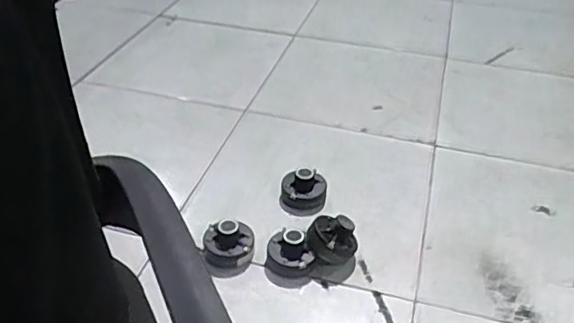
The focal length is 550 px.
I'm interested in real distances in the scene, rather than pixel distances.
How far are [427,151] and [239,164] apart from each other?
356 mm

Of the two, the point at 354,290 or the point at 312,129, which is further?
the point at 312,129

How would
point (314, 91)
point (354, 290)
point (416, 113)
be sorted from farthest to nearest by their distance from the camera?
point (314, 91) → point (416, 113) → point (354, 290)

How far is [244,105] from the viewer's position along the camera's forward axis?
1.17 metres

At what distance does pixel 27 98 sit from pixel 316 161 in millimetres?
716

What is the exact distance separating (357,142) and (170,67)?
52.2 cm

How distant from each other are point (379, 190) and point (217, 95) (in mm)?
441

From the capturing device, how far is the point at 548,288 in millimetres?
809

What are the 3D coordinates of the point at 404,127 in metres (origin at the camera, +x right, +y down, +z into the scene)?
(0.230, -0.067, 1.083)

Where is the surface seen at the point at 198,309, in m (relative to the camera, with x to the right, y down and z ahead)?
(-0.071, 0.119, 0.445)

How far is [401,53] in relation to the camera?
1.29 meters

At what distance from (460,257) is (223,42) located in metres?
0.81

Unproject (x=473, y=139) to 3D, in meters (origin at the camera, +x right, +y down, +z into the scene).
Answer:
(0.359, -0.043, 1.064)

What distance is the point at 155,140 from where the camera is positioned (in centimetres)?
109.0

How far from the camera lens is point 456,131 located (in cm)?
108.0

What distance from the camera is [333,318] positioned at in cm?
76.7

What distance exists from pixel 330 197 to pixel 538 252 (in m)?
0.34

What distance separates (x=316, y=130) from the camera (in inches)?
42.15

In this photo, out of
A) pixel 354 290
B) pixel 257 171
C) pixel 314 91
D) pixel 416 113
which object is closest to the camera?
pixel 354 290

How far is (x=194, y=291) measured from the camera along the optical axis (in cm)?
45.5

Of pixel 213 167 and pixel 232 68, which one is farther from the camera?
pixel 232 68

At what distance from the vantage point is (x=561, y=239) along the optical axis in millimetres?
893

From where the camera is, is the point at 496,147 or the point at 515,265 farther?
the point at 496,147
